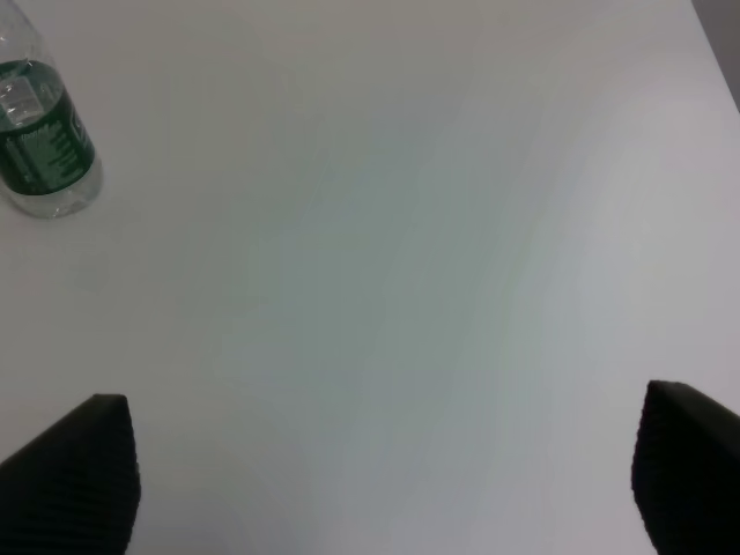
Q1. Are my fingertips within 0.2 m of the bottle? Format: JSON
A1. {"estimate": false}

